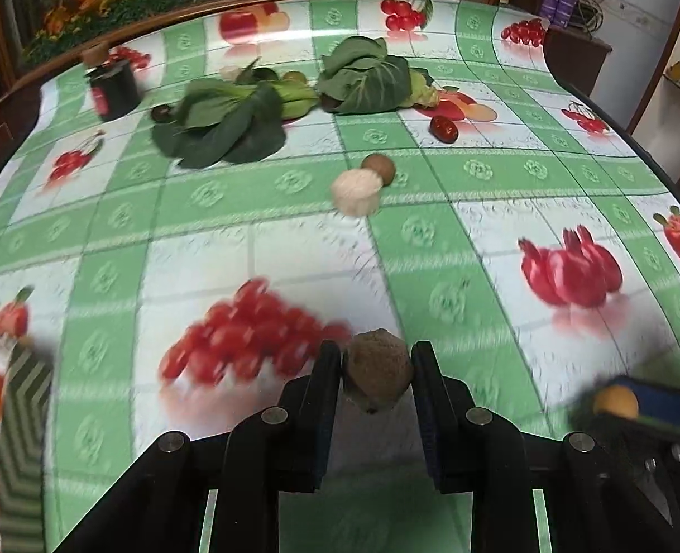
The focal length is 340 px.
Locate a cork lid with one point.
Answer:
(95, 56)

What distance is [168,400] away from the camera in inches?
5.51

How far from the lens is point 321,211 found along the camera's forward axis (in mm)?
205

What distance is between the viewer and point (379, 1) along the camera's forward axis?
33.2 cm

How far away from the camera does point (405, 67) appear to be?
25.0 centimetres

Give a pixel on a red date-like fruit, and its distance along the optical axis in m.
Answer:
[444, 128], 0.247 m

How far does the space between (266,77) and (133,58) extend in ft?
0.847

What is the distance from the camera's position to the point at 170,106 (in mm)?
272

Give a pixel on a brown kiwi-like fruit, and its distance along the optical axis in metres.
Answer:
(379, 167), 0.203 metres

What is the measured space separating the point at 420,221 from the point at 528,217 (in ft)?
0.266

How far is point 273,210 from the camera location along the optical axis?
20.7 cm

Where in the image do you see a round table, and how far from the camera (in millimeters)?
[490, 241], 195 millimeters

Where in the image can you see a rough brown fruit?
(378, 372)

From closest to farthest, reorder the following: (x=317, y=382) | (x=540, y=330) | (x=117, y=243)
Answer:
(x=317, y=382)
(x=540, y=330)
(x=117, y=243)

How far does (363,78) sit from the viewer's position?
256 mm

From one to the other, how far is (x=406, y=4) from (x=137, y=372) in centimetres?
47.5

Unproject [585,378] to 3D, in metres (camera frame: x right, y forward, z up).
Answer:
(0.128, 0.143, -0.055)

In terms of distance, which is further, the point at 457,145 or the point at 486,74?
the point at 486,74

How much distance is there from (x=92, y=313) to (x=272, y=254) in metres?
0.117

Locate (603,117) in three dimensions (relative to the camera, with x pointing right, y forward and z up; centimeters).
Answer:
(34.0, 31.8, 21.2)

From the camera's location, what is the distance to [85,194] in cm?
22.4

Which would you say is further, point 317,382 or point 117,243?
point 117,243
